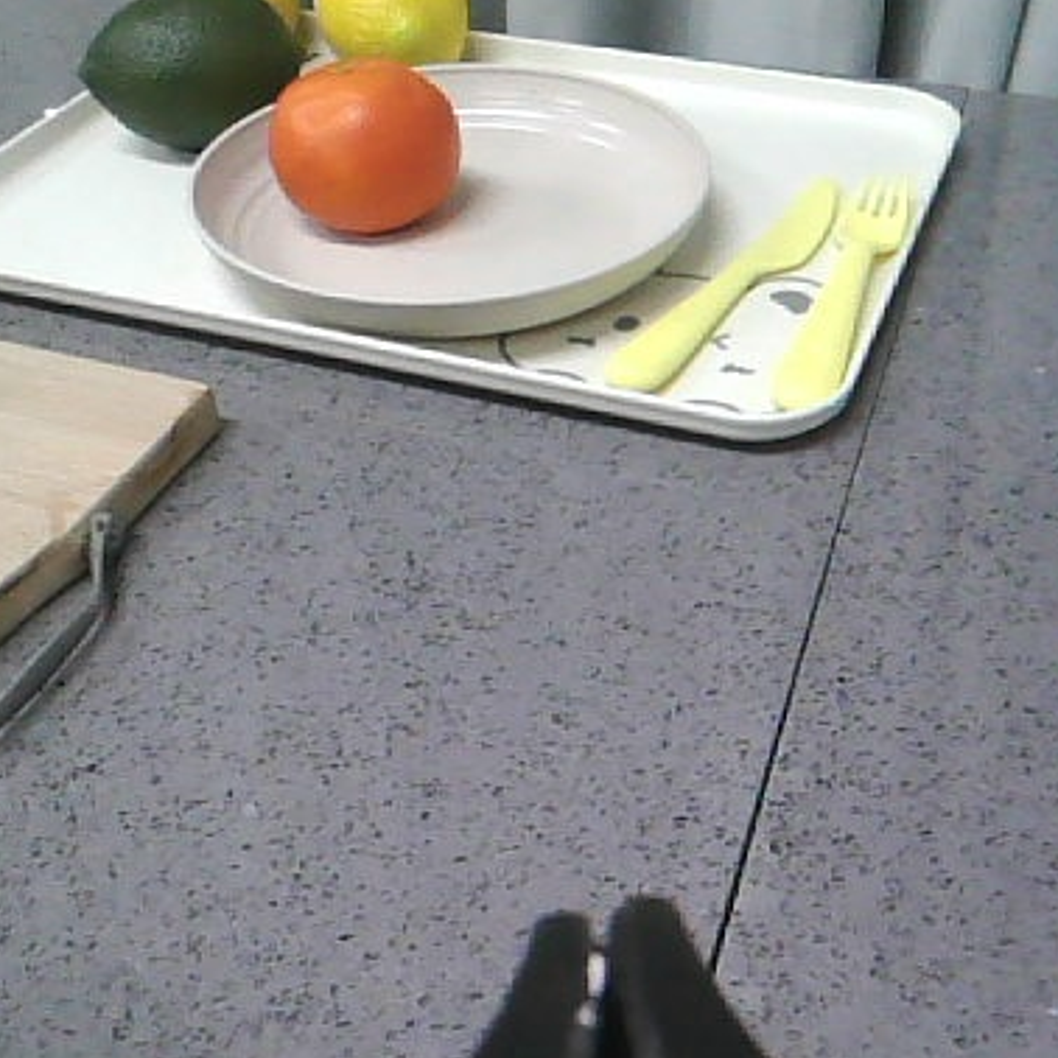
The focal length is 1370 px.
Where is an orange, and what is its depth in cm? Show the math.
Position in the image: (365, 135)
Endpoints: (270, 146), (460, 146)
Apparent span = 460 - 270 = 190 px
Physical span ~ 7.0 cm
Depth = focal length * physical span / apparent span = 1370 * 7.0 / 190 = 50.5 cm
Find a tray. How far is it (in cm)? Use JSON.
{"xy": [23, 225], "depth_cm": 55.8}
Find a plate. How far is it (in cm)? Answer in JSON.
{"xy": [583, 188], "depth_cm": 57.3}
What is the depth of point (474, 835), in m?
0.335
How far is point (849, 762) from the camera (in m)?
0.350
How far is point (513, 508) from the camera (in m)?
0.427
